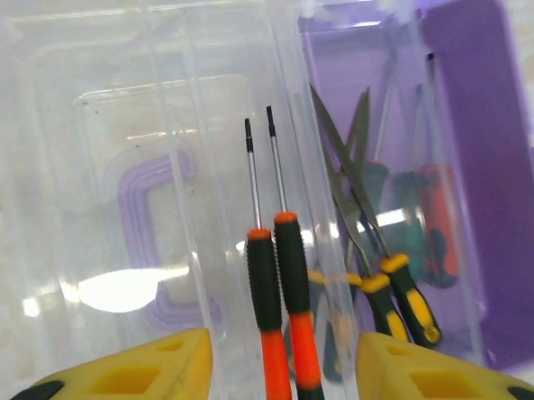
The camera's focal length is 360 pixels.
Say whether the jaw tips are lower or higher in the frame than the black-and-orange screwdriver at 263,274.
lower
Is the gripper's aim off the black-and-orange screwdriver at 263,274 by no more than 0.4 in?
no
